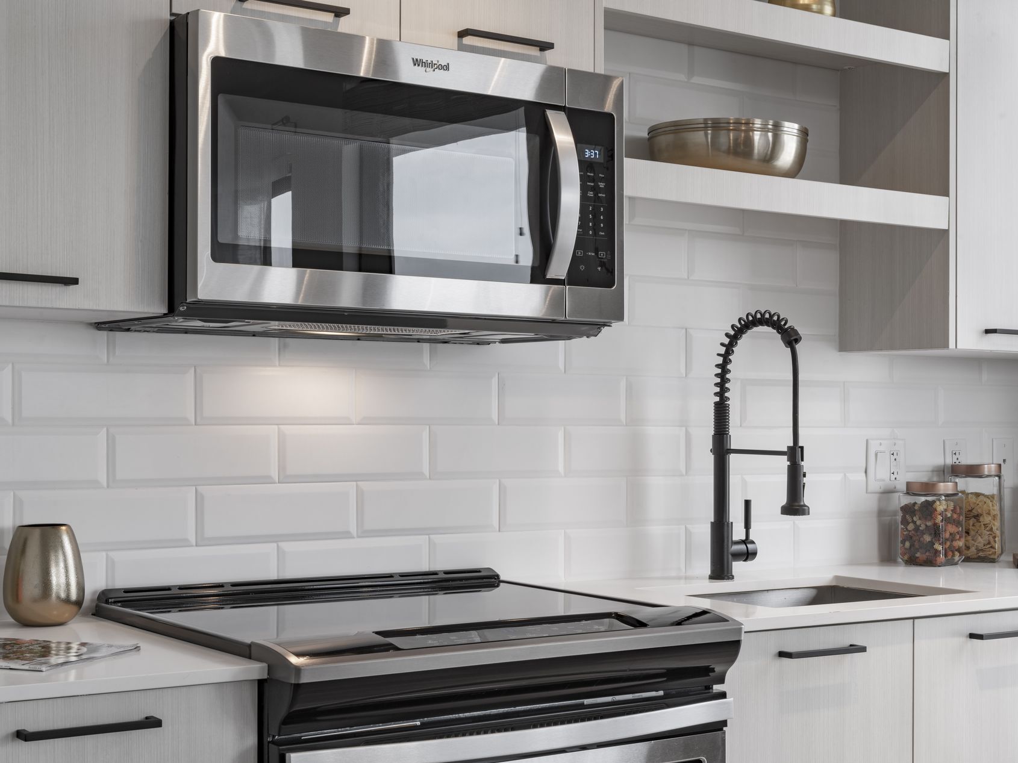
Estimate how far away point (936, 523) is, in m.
3.593
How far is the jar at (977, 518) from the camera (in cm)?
376.3
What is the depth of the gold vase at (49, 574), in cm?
253.6
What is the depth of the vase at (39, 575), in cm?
253.6
